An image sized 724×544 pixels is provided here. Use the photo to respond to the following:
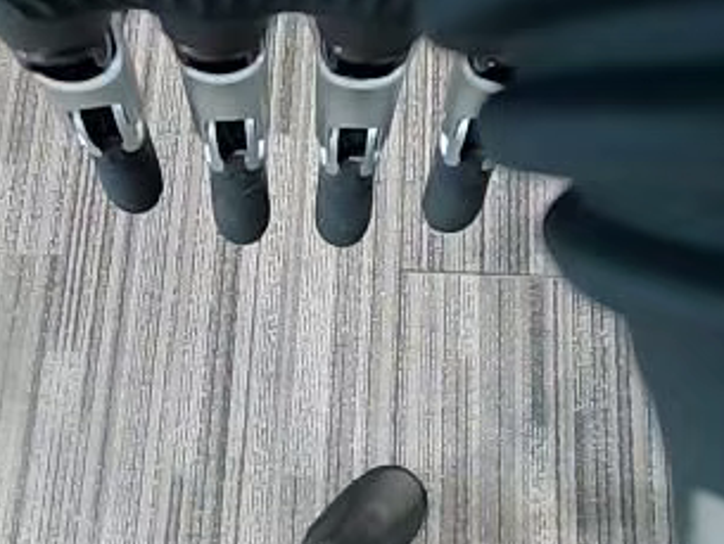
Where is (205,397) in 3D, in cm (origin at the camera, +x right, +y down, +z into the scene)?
(-12.9, 10.3, 59.5)

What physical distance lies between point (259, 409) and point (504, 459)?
7.82 inches

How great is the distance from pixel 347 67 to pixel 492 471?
50.1 centimetres

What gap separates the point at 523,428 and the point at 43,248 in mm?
433

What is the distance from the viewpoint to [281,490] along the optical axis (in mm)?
573

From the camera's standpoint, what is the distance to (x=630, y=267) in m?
0.07

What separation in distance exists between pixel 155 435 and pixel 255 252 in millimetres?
175

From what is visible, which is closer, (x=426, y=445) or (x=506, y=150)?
(x=506, y=150)

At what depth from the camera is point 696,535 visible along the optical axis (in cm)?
7.8

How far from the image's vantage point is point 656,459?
1.927ft

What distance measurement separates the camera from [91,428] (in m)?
0.59

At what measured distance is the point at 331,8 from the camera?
0.09 meters

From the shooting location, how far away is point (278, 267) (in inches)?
24.83

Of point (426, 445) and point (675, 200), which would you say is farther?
point (426, 445)

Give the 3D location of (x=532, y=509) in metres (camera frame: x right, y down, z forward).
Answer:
(0.132, 0.185, 0.574)

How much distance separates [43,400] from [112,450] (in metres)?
0.07

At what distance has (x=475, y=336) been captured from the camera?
24.22 inches

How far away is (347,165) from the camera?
173 millimetres

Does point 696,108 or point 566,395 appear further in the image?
point 566,395

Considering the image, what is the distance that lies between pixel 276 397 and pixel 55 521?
201 millimetres

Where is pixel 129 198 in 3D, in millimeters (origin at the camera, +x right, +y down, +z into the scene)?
(-56, -18, 176)
